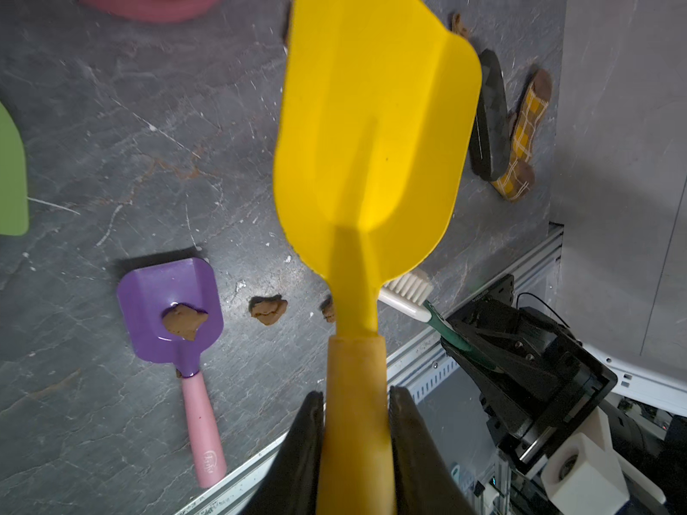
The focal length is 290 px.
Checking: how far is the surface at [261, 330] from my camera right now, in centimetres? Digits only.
31.1

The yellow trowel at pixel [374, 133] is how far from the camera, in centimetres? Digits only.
11.6

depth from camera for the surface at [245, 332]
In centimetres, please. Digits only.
30.3

